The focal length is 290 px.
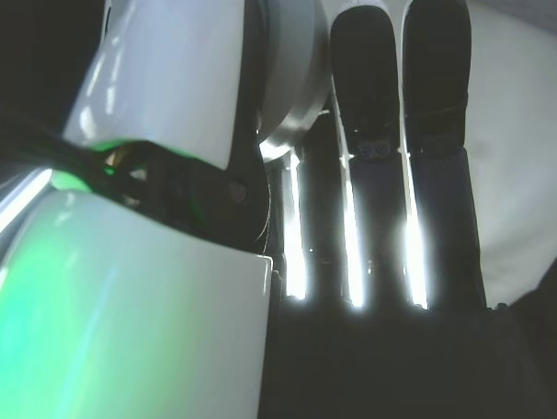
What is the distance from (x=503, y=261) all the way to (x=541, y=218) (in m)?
0.060

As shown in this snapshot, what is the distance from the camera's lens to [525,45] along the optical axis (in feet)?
0.806

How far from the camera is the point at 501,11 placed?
24.8cm

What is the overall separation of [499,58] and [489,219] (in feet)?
0.532

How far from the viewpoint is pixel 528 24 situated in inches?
9.51

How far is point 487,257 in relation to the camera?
0.996 feet

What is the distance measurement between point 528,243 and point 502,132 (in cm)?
12.2

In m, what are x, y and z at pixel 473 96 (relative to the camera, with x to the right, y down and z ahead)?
(0.196, -0.114, 0.271)

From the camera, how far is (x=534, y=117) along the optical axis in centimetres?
25.5

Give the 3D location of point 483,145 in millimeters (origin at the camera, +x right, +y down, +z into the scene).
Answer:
(210, -66, 277)

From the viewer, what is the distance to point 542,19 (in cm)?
23.6

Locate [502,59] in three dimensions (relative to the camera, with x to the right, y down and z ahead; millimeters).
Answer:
(216, -145, 255)

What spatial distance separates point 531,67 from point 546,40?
0.026 meters

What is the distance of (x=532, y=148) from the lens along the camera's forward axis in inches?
10.29

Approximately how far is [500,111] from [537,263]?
167 mm

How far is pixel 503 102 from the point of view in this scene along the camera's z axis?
263 millimetres

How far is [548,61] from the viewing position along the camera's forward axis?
0.793 ft
